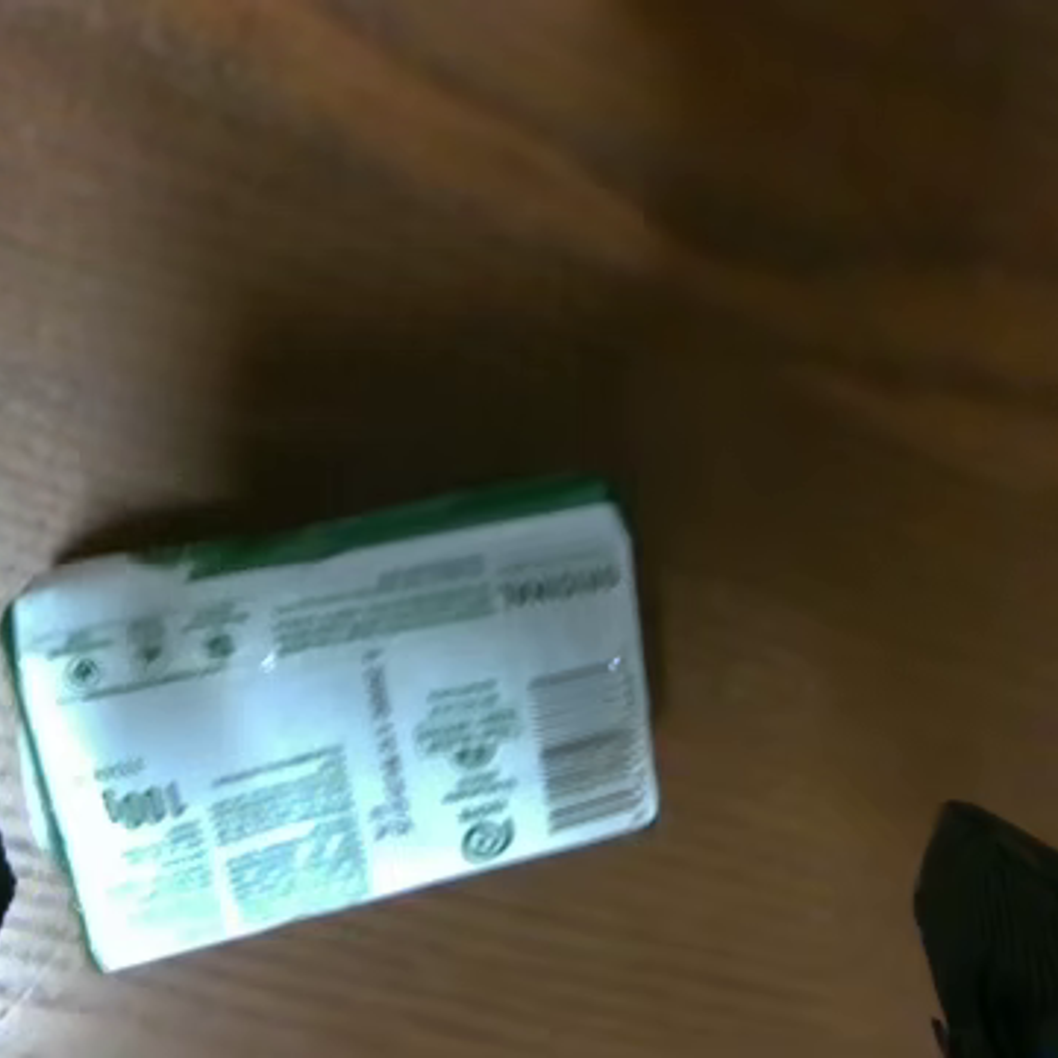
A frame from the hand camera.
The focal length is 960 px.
Operator: Width across the green-white packet, please. Answer in a sentence.
Robot: To grasp the green-white packet, the gripper must open about 5.6 cm.
Operator: How much distance separates the camera from the green-white packet? Answer in a sentence.
Robot: The photo places the green-white packet at a depth of 13.4 cm.
